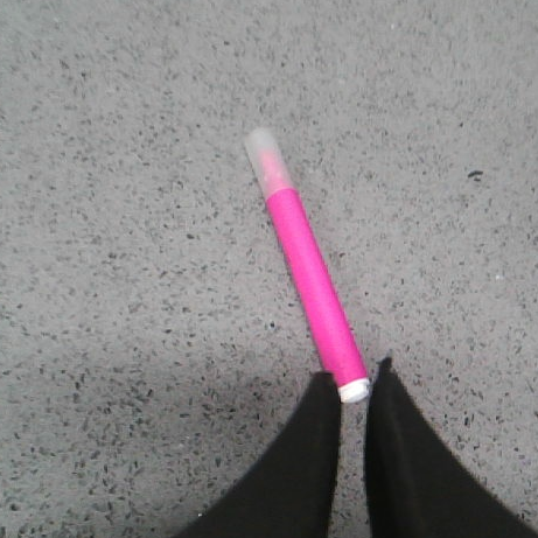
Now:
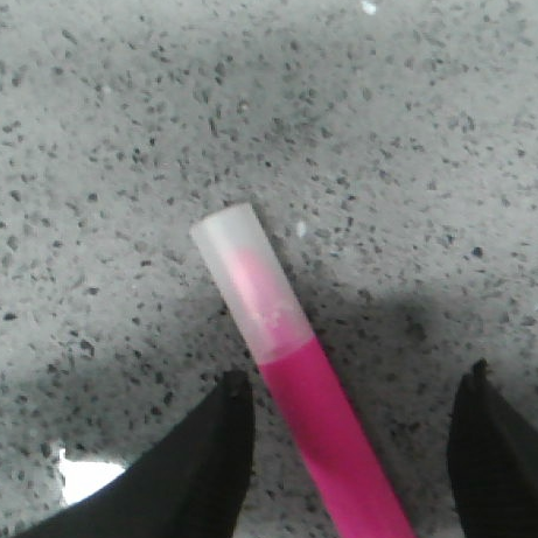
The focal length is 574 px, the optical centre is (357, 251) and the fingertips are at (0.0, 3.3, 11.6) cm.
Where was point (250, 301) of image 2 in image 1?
[268, 166]
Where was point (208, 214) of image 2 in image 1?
[253, 130]
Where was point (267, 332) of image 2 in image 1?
[275, 179]
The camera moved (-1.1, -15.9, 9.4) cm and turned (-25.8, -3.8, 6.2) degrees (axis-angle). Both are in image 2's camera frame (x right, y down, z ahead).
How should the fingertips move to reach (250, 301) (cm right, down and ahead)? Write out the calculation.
Match in image 1: (268, 166)
Lens distortion: small
Corrected for the turn = (268, 166) rotated by (25.8, 3.8, -6.2) degrees = (268, -125)
Shift in y = -125 - 301 = -426 px
Pixels from centre = -125 - 251 = -376 px
Depth = (focal length * move down - pixels from centre * move ahead) / shift = (574 * (-15.9) - (-376) * 9.4) / (-426) = (-9126.6 - (-3534.4)) / (-426) = -5592.2 / (-426) = 13.1 cm
Right of the camera = (x - centre x) * depth / focal length = (250 - 357) * 13.1 / 574 = -2.4 cm
Down from the camera = (y - centre y) * depth / focal length = (301 - 251) * 13.1 / 574 = 1.1 cm
Offset = (right, down, depth) - fingertips = (-2.4, 1.1, 13.1) - (0.0, 3.3, 11.6) = (-2.4, -2.2, 1.5) cm
Between the fingers? no
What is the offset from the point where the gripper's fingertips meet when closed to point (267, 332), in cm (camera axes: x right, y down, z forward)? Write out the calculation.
Match in image 1: (275, 179)
Lens distortion: small
Corrected for the turn = (275, 179) rotated by (25.8, 3.8, -6.2) degrees = (279, -109)
Shift in y = -109 - 332 = -441 px
Pixels from centre = -109 - 251 = -360 px
Depth = (focal length * move down - pixels from centre * move ahead) / shift = (574 * (-15.9) - (-360) * 9.4) / (-441) = (-9126.6 - (-3384)) / (-441) = -5742.6 / (-441) = 13.0 cm
Right of the camera = (x - centre x) * depth / focal length = (267 - 357) * 13.0 / 574 = -2.0 cm
Down from the camera = (y - centre y) * depth / focal length = (332 - 251) * 13.0 / 574 = 1.8 cm
Offset = (right, down, depth) - fingertips = (-2.0, 1.8, 13.0) - (0.0, 3.3, 11.6) = (-2.0, -1.5, 1.4) cm
Between the fingers? no
